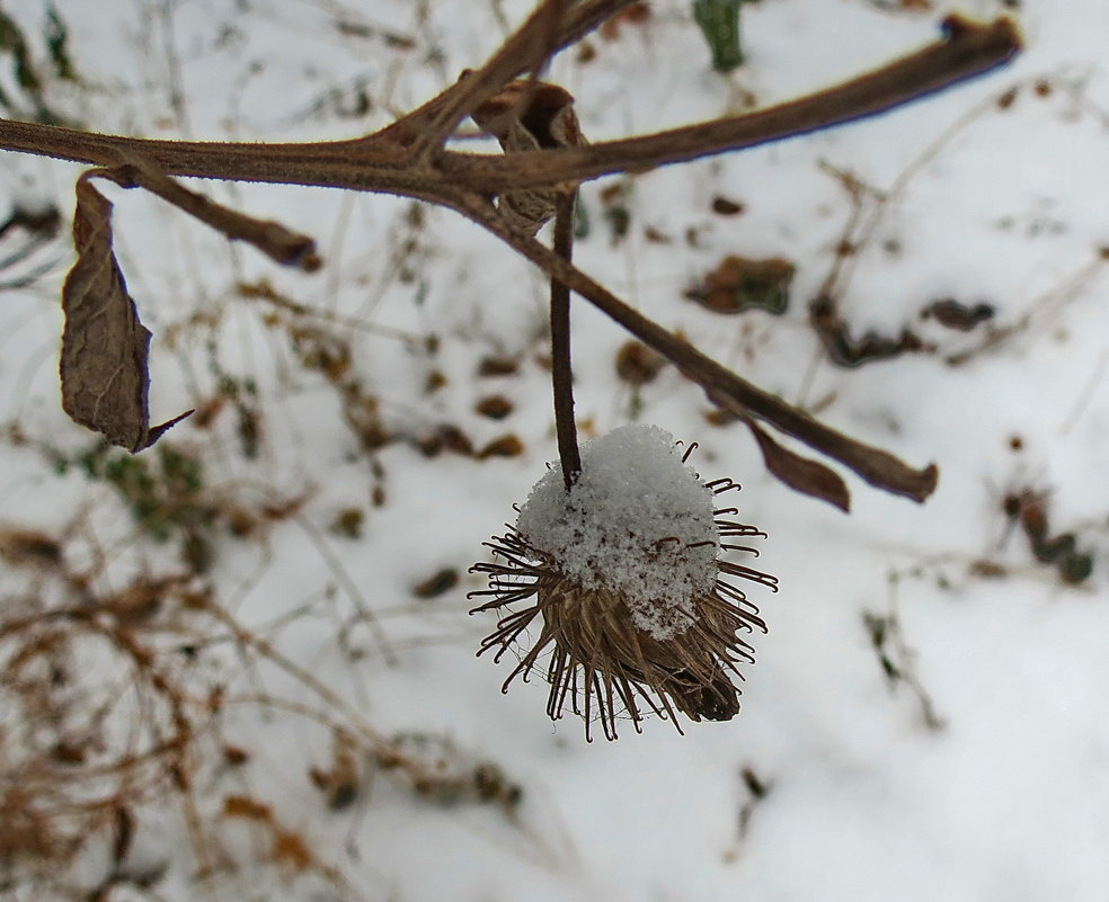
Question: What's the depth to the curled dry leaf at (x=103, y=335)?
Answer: 118 millimeters

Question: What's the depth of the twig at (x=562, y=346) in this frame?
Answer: 116 millimeters

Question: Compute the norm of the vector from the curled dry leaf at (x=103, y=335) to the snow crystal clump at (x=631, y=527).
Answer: 51 millimeters

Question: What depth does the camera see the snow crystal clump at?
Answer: 134 millimeters

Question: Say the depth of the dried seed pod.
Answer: 137 millimeters

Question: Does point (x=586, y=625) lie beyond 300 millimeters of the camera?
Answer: no

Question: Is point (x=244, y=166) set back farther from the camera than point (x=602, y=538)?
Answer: no

